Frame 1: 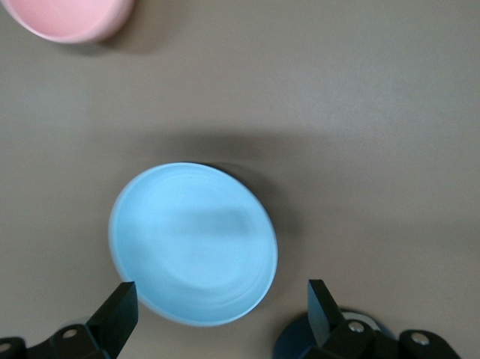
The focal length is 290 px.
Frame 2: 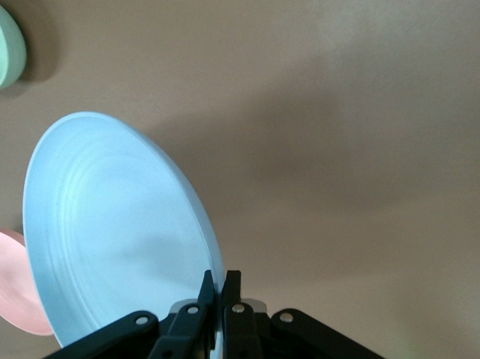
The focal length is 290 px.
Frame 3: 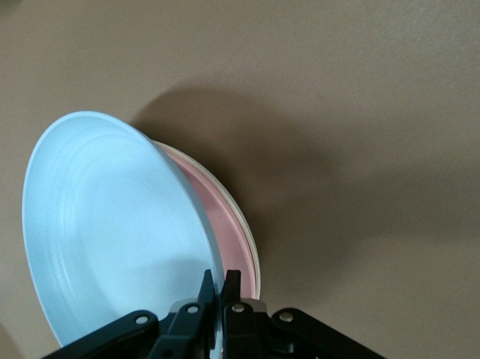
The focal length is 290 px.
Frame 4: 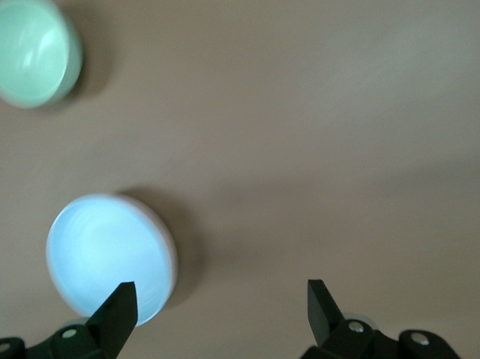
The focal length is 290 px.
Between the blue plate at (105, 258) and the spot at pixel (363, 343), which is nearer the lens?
the spot at pixel (363, 343)

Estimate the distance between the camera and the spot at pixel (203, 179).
0.406 m

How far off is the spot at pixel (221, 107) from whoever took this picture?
0.386 m

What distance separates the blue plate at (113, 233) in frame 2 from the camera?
0.216 m

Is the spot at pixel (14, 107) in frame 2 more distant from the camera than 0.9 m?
no

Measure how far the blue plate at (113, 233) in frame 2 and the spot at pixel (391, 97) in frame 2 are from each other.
0.324 m

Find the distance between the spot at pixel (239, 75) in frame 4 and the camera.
0.375 m

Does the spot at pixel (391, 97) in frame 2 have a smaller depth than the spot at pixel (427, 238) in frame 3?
no

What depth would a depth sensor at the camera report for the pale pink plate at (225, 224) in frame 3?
0.198 m

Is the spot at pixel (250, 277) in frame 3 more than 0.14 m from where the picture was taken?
yes

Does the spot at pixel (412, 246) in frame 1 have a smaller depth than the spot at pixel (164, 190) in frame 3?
no

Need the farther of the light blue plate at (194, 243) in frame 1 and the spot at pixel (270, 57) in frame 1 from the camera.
the light blue plate at (194, 243) in frame 1

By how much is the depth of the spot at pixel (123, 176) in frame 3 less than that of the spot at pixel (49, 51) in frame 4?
0.197 m

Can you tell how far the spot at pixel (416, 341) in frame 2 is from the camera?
0.443 m

